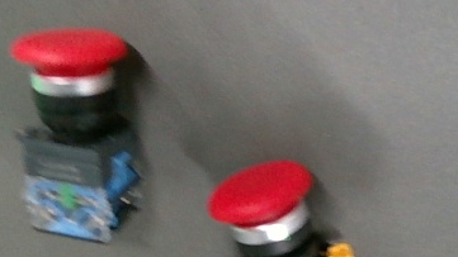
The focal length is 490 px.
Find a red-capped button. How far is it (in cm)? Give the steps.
Location: (264, 193)
Edge pixels: (209, 211), (311, 177)
Size in the image = √((311 - 209)² + (211 - 177)²) = 108 px
Actual size ≈ 3.8 cm
Distance from the camera = focal length × actual size / size in the image = 490 × 3.8 / 108 = 17.2 cm
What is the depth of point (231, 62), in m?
0.19
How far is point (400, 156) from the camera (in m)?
0.18
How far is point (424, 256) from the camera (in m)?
0.20
